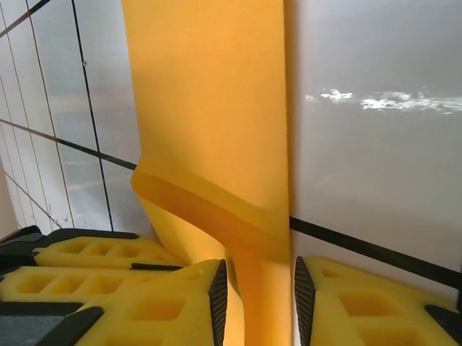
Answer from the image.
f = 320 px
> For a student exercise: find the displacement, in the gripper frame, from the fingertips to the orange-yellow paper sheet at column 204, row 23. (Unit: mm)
19 to the left, then 66 up, then 44 forward
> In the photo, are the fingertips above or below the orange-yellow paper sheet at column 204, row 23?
below
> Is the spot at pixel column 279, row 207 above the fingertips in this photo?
yes
